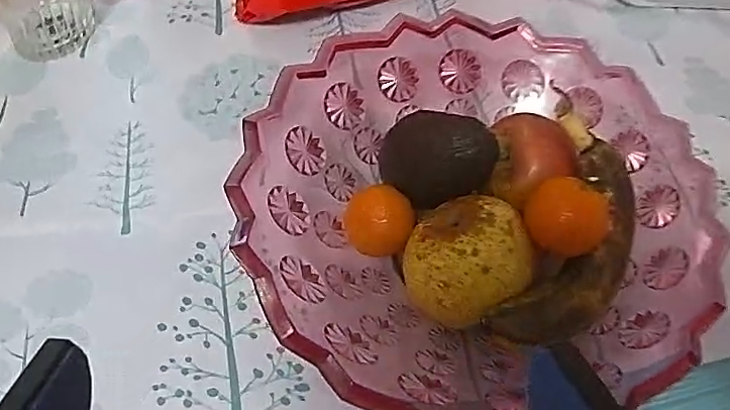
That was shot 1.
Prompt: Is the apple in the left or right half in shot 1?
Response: right

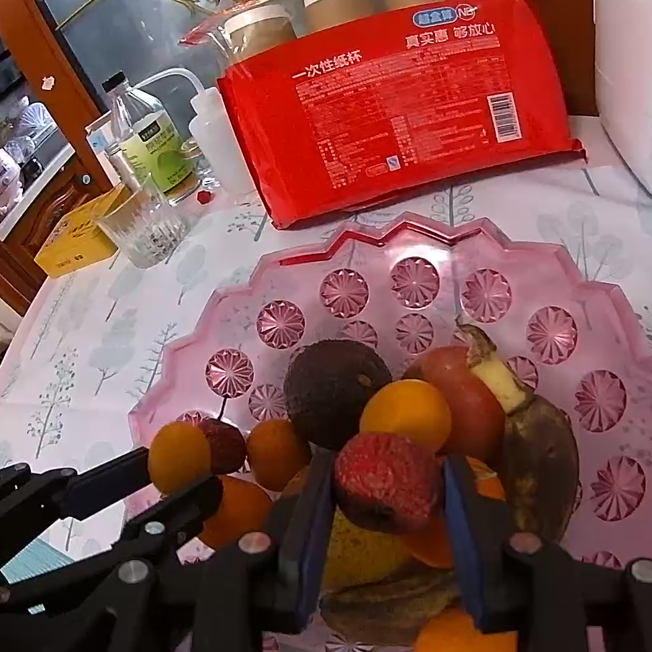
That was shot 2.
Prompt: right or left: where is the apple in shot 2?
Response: right

